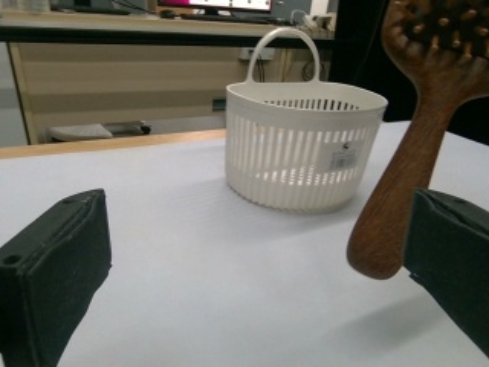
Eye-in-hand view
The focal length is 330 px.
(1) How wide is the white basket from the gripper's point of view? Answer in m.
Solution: 0.142 m
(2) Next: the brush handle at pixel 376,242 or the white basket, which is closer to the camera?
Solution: The brush handle
